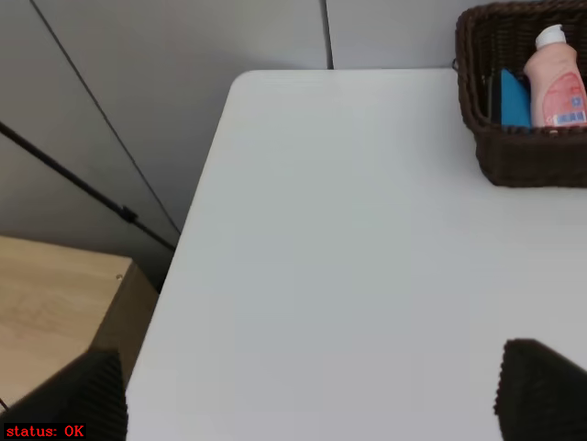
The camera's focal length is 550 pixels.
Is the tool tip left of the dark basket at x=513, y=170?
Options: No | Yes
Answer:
Yes
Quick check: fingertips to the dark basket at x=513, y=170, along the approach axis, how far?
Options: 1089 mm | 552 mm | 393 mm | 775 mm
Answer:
393 mm
